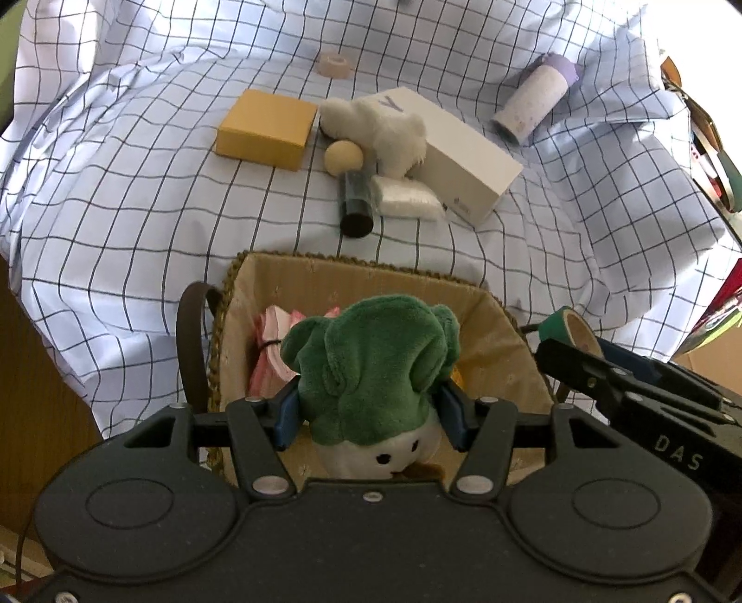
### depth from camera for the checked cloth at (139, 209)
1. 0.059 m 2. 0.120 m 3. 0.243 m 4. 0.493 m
3. 0.243 m

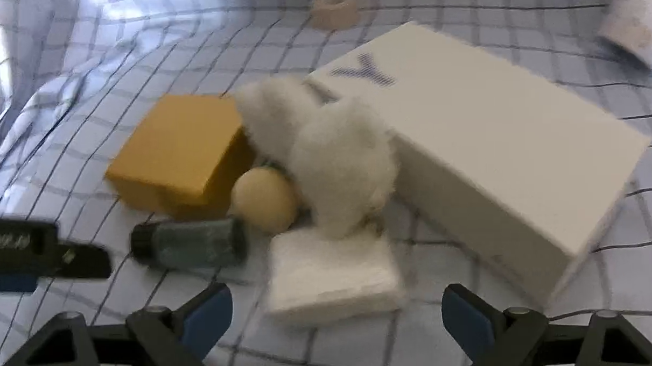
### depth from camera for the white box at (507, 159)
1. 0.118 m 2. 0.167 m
2. 0.167 m

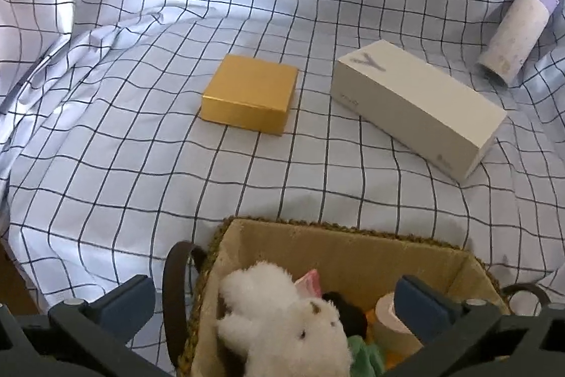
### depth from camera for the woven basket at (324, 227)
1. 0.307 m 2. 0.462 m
1. 0.307 m

